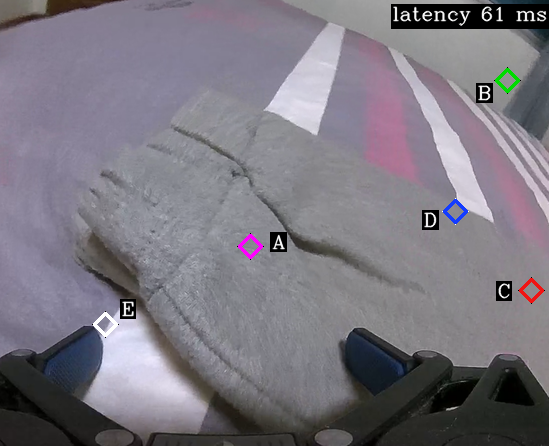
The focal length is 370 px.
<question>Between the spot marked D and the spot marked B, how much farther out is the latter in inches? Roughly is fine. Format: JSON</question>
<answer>{"result_in": 52}</answer>
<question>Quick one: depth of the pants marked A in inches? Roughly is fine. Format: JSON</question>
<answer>{"result_in": 6}</answer>
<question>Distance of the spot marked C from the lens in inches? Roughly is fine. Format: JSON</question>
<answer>{"result_in": 9}</answer>
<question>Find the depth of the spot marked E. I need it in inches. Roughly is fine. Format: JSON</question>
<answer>{"result_in": 5}</answer>
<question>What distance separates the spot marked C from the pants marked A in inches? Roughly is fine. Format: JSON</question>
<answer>{"result_in": 9}</answer>
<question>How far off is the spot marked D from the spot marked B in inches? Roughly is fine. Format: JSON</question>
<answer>{"result_in": 75}</answer>
